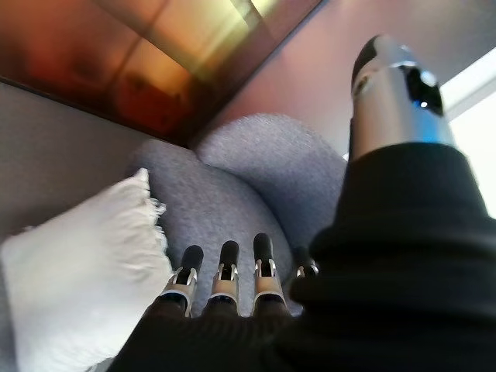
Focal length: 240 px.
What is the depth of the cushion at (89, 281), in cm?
44.0
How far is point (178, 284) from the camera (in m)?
0.099
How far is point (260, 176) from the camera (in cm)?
96.6
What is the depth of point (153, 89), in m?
1.082
